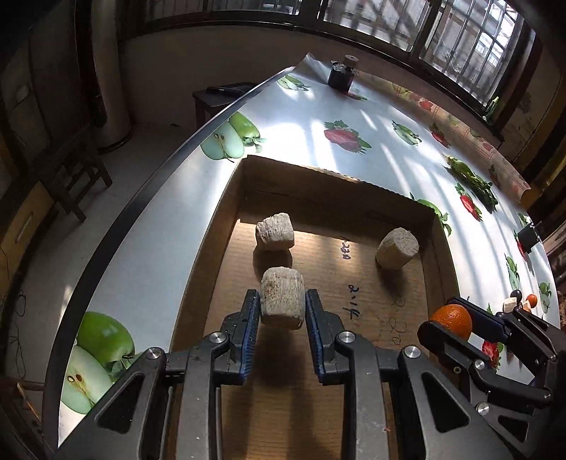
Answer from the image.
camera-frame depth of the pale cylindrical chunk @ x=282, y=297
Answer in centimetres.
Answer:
~10.6 cm
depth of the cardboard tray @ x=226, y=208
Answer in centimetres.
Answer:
~16.0 cm
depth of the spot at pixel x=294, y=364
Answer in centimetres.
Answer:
~12.8 cm
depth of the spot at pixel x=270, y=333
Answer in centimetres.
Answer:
~13.6 cm
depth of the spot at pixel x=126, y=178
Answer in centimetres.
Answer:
~109.2 cm
